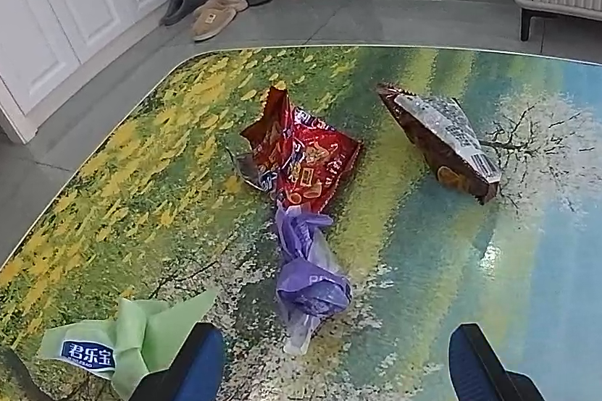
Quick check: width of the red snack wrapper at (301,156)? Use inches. roughly 2.6 in
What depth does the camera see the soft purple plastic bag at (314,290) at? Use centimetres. roughly 19.6 cm
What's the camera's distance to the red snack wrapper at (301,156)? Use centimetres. roughly 27.3 cm
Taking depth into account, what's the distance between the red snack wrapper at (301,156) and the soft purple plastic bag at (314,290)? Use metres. roughly 0.105 m
